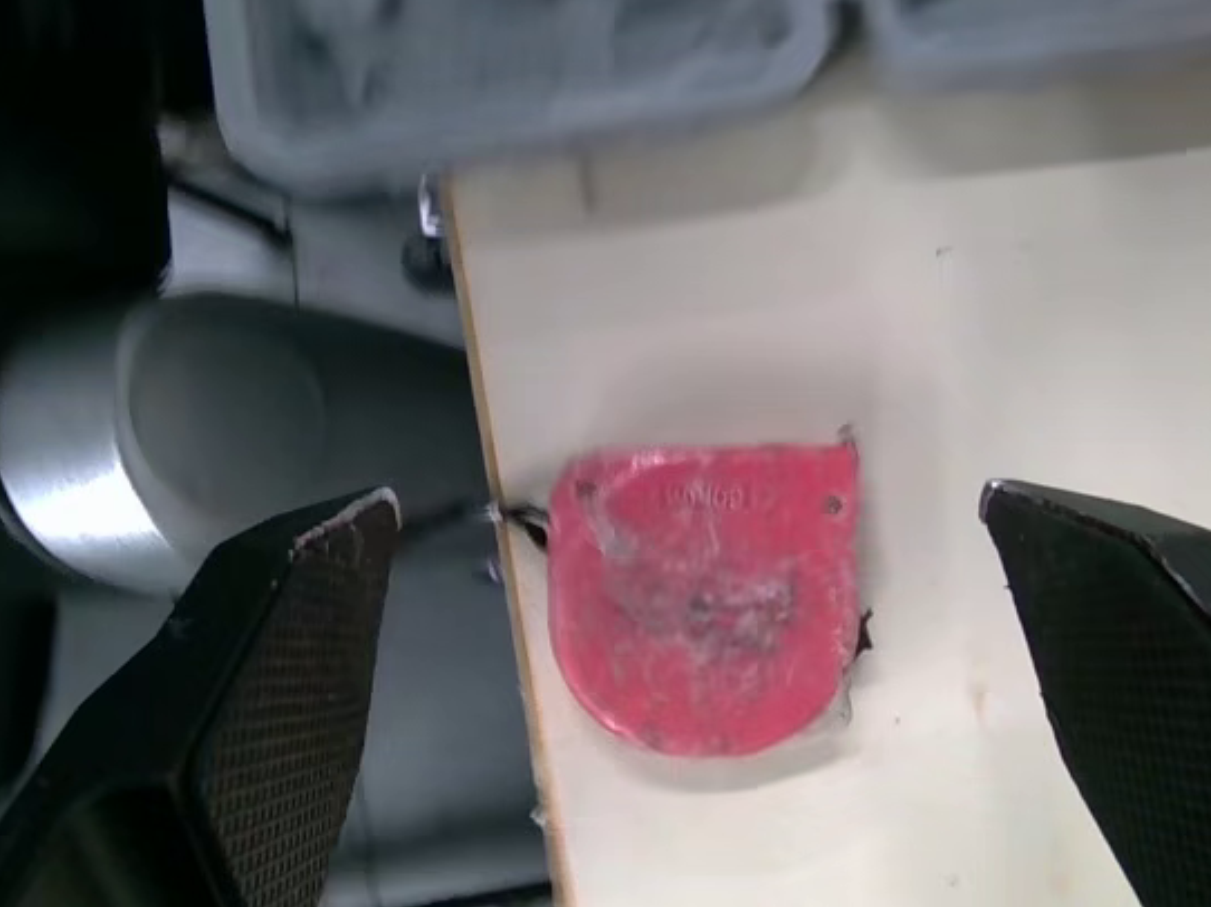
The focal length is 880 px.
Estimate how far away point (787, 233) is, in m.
0.176
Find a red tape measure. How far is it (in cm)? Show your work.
Location: (702, 597)
Edge pixels: (699, 447), (714, 755)
Size in the image = sqrt((714 - 699)^2 + (755 - 447)^2) = 308 px
True size ≈ 5.6 cm
Distance = focal length * true size / size in the image = 880 * 5.6 / 308 = 16.0 cm
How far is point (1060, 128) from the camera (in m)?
0.173
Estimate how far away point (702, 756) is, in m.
0.156
